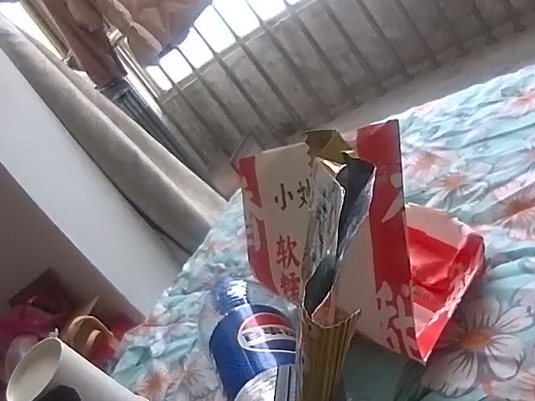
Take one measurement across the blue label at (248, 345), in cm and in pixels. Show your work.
True size ~ 5.3 cm
Edge pixels: (216, 368), (287, 319)
Size in pixels = sqrt((287 - 216)**2 + (368 - 319)**2) = 86 px
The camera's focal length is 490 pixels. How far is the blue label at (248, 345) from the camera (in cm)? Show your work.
Depth = focal length * true size / size in pixels = 490 * 5.3 / 86 = 30.2 cm
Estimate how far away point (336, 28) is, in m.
2.101
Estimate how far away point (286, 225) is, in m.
0.328
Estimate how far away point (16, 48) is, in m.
1.224
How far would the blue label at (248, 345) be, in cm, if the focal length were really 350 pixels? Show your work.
Depth = focal length * true size / size in pixels = 350 * 5.3 / 86 = 21.6 cm
